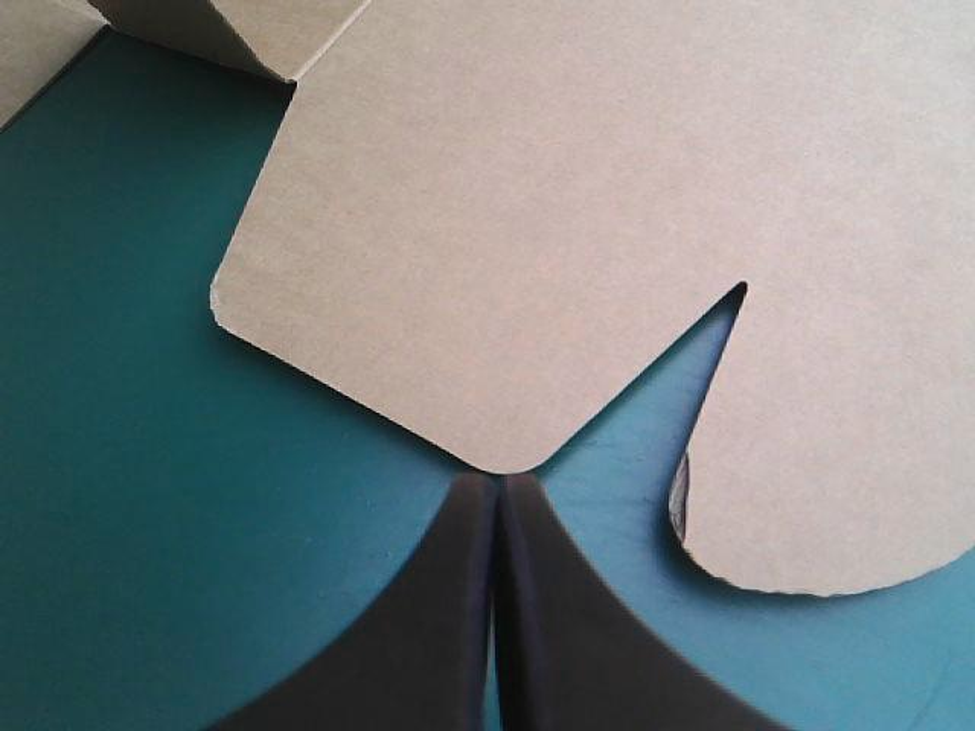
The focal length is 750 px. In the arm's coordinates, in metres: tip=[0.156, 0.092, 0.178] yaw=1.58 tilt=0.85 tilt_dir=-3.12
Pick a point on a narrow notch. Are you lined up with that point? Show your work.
Narrow notch: pixel (728, 305)
Going straight down, the gripper lands at: (488, 611)
Gap right in the picture ≈ 0.077 m
Gap up in the picture ≈ 0.096 m
Picture right, in the arm's axes = (cos(yaw), sin(yaw)) = (cos(1.58), sin(1.58)) = (-0.009, 1.000)
Picture up, in the arm's axes = (-sin(yaw), cos(yaw)) = (-1.000, -0.009)
Move = gap right · picture right + gap up · picture up = 0.077 · (-0.009, 1.000) + 0.096 · (-1.000, -0.009) = (-0.097, 0.076) m
Target = tip + move = (0.156, 0.092) + (-0.097, 0.076) = (0.059, 0.168) m
Distance to move = √((-0.097)² + 0.076²) = 0.123 m
Lined up (within 0.02 m)? 0.123 ≥ 0.02, so no
